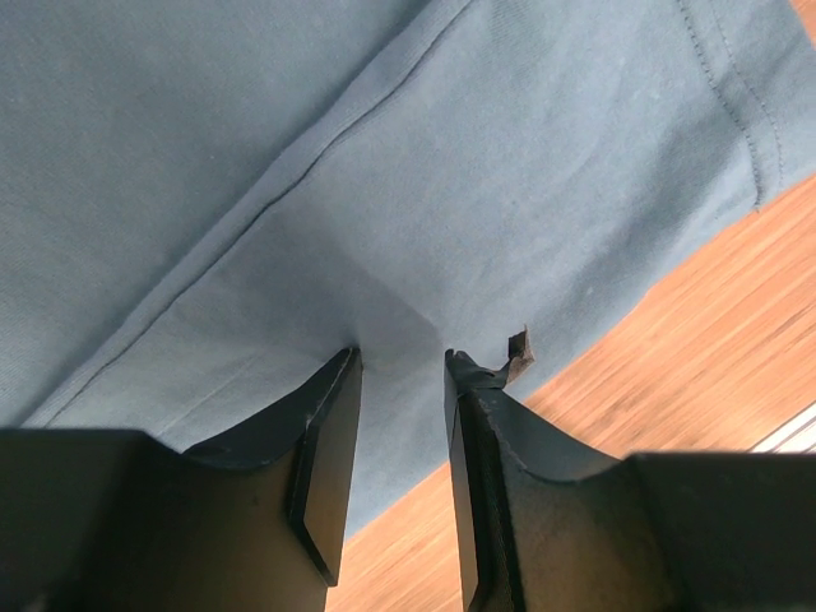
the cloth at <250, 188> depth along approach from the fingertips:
1.6 cm.
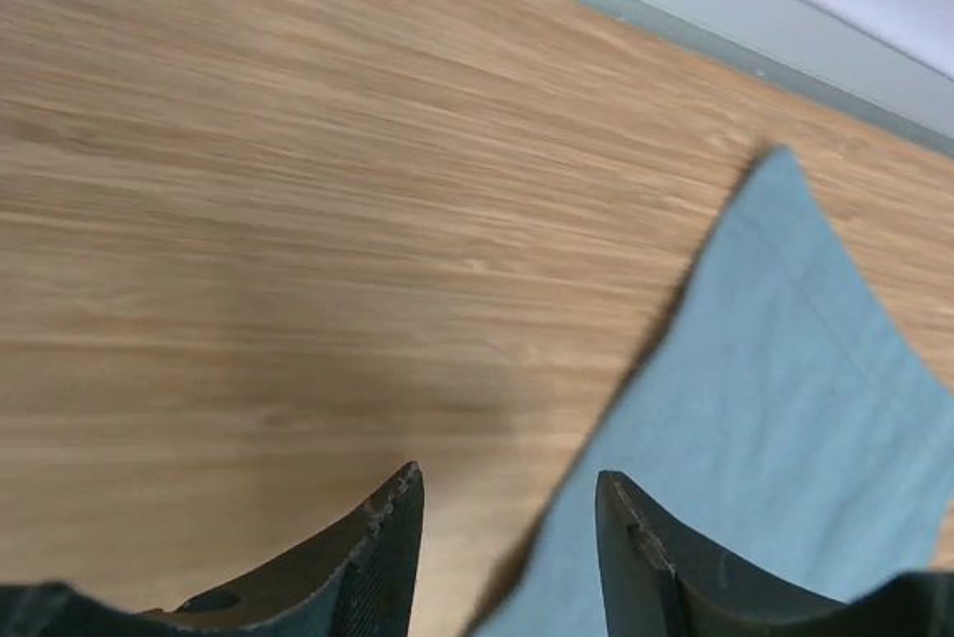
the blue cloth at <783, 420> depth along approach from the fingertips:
5.1 cm.
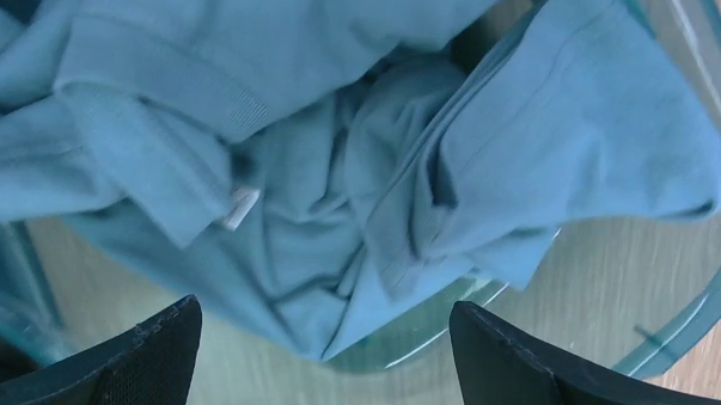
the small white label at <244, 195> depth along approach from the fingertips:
7.1 cm.
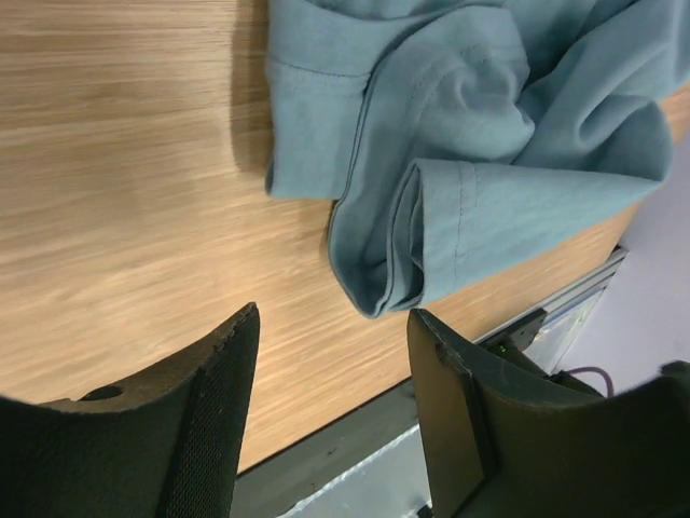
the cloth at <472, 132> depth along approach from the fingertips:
6.0 cm.
